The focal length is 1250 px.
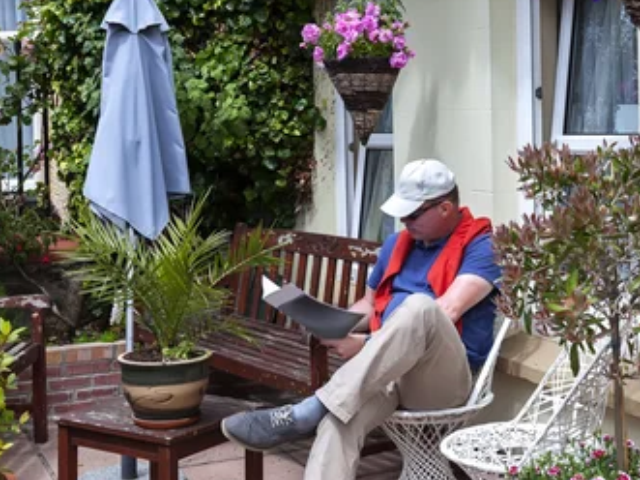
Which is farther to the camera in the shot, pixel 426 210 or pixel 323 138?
pixel 323 138

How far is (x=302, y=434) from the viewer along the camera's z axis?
165 inches

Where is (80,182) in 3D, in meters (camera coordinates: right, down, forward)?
(-1.36, -0.32, 7.27)

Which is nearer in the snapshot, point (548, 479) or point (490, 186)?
point (548, 479)

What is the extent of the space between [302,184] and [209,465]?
6.35ft

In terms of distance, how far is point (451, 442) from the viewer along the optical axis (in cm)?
433

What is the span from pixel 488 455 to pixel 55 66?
4156 millimetres

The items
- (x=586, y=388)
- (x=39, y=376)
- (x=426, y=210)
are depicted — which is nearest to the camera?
(x=586, y=388)

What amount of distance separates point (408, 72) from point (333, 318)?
6.21 ft

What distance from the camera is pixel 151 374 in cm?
427

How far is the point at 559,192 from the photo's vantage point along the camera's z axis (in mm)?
3463

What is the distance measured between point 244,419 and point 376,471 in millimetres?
1572

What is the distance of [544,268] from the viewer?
10.9ft

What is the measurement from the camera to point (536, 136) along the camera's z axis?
5.33 m

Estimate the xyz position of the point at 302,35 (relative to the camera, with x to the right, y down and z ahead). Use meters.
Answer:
(-0.09, -1.04, 6.47)

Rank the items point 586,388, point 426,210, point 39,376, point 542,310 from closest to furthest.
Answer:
point 542,310 → point 586,388 → point 426,210 → point 39,376

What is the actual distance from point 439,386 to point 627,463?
1.07 meters

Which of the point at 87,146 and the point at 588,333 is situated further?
the point at 87,146

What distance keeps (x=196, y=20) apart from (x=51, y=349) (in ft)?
6.43

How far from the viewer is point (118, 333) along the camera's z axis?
286 inches

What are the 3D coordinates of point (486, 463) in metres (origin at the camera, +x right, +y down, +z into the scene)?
(0.53, 0.72, 3.97)

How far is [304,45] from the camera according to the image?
600cm

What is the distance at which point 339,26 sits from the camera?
18.3 ft
